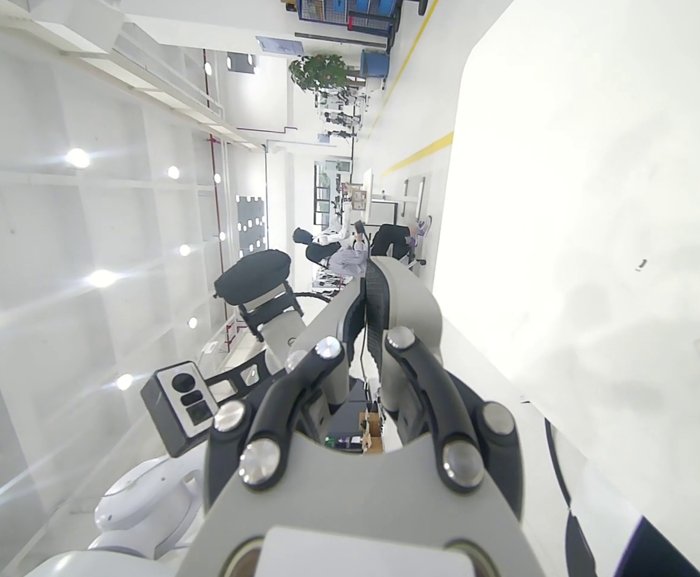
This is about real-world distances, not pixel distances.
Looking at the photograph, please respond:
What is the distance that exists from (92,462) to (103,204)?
401.5 cm

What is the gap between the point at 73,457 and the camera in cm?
424.3

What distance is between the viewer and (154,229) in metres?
5.455

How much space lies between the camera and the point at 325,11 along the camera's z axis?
3734mm

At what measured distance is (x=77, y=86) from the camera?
4.071m

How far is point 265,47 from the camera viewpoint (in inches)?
171.30

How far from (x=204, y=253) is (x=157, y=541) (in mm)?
7273

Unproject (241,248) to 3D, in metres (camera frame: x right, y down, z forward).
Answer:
(-2.956, -1.139, 7.473)

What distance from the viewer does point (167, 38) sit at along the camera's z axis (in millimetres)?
4342

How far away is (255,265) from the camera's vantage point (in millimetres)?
226

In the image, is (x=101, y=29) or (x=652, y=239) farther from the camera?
(x=101, y=29)

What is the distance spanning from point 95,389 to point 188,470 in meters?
5.539

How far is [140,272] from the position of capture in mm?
5170

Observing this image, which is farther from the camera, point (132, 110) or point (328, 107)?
point (328, 107)

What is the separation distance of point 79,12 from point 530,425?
6.196 meters

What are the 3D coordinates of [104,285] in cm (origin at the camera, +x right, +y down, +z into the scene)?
(-394.9, -7.5, 459.3)

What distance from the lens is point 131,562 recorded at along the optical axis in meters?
0.361

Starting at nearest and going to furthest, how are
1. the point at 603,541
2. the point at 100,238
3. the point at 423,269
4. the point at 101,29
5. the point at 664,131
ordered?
the point at 664,131
the point at 603,541
the point at 423,269
the point at 101,29
the point at 100,238

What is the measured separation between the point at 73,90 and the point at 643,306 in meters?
6.467

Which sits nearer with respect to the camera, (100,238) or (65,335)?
(65,335)

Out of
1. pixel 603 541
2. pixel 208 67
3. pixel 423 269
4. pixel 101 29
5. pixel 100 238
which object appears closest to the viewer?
pixel 603 541

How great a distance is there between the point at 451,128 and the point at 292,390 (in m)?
2.628

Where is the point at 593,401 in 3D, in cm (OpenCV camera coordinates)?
(25.2, 11.6, 26.9)
